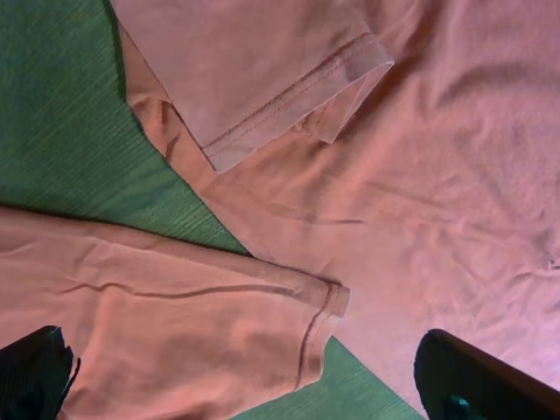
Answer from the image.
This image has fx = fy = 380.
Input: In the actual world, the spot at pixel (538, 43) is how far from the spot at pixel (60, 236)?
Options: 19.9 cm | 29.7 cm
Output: 29.7 cm
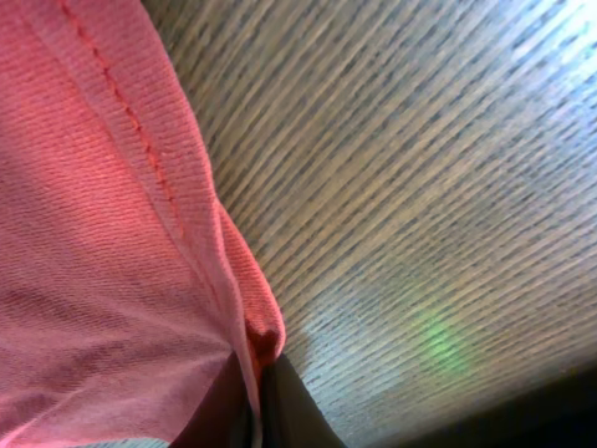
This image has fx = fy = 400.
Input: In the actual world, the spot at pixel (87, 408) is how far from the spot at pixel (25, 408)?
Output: 1.8 cm.
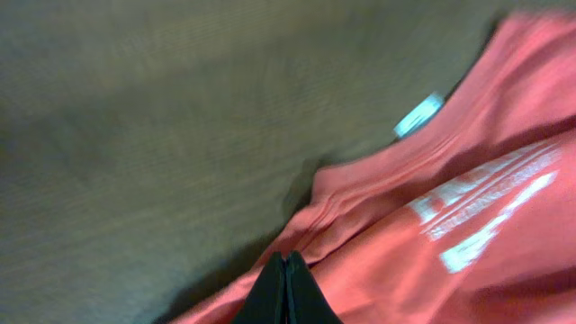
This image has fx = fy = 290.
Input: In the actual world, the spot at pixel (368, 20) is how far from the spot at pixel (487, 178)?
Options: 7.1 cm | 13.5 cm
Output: 13.5 cm
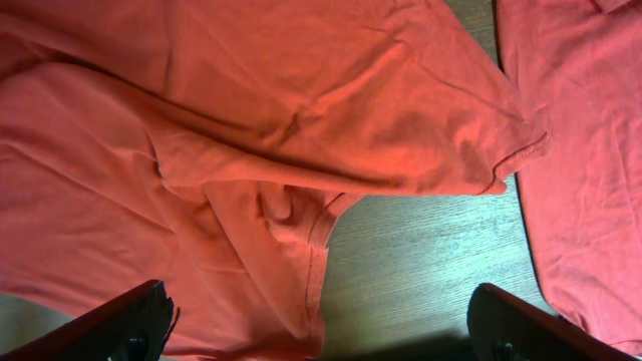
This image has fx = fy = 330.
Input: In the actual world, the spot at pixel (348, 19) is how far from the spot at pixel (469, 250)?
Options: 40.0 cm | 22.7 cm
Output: 22.7 cm
